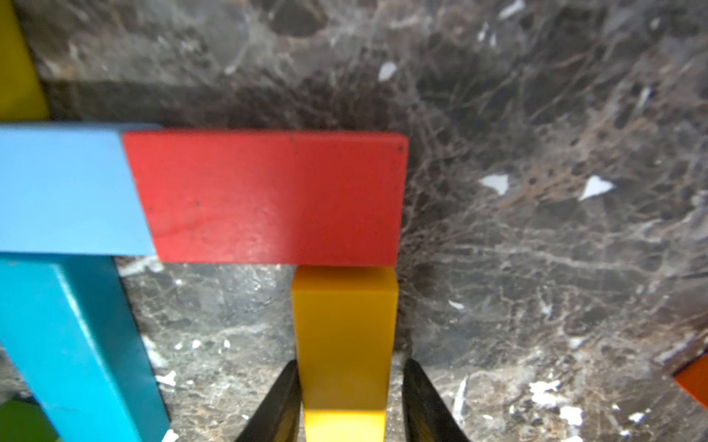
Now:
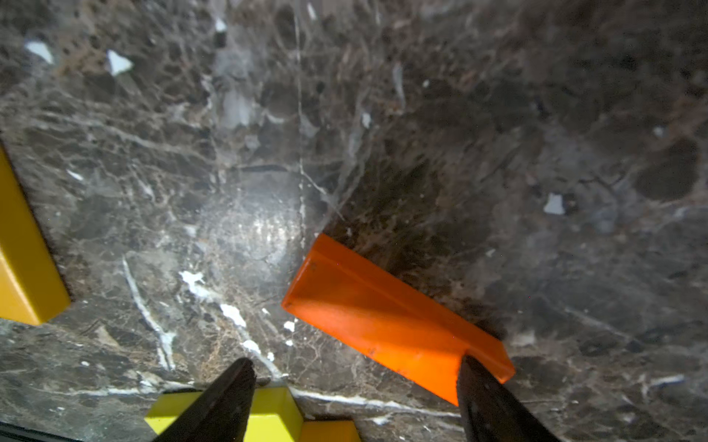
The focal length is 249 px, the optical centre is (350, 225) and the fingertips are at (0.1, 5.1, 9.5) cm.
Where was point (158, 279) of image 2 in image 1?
[497, 394]
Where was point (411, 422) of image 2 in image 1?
out of view
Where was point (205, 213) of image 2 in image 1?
[605, 324]
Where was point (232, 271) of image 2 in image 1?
[600, 374]
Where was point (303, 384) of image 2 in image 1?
out of view
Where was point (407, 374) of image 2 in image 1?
out of view
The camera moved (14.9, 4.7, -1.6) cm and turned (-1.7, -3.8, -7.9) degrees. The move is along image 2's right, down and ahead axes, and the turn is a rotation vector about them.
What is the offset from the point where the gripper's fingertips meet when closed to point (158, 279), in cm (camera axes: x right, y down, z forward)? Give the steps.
Same point in image 1: (497, 394)
Lens distortion: small
Corrected for the turn = (497, 394) rotated by (1.7, 3.8, 7.9) degrees = (492, 410)
Disparity in x = 492 - 158 = 334 px
Pixels from centre = 492 - 350 = 142 px
Depth = (focal length · move right - pixels from centre · move ahead) / disparity = (249 · 14.9 - 142 · (-1.6)) / 334 = (3710.1 - (-227.2)) / 334 = 3937.3 / 334 = 11.8 cm
Right of the camera ≈ -9.2 cm
Down from the camera ≈ 2.4 cm
From the fingertips = (right, down, depth) - fingertips = (-9.2, 2.4, 11.8) - (0.1, 5.1, 9.5) = (-9.3, -2.7, 2.3) cm
If I closed now, would that point be between the fingertips? no
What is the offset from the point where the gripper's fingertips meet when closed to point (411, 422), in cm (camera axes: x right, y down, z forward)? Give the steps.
Same point in image 1: out of view, so can't triangulate
Depth ≈ 13.5 cm
Right of the camera ≈ 3.3 cm
Down from the camera ≈ 10.0 cm
From the fingertips = (right, down, depth) - fingertips = (3.3, 10.0, 13.5) - (0.1, 5.1, 9.5) = (3.2, 4.9, 4.0) cm
If I closed now, would that point be between the fingertips? no
